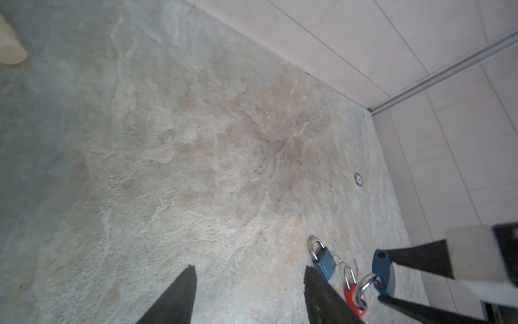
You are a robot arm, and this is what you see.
how much to nudge the hand left or right for the blue metal padlock @ (324, 262)

Right 14.6 cm

Is the blue metal padlock @ (324, 262) beyond where the jaws end up after a 29 cm advance along their pointing direction?

No

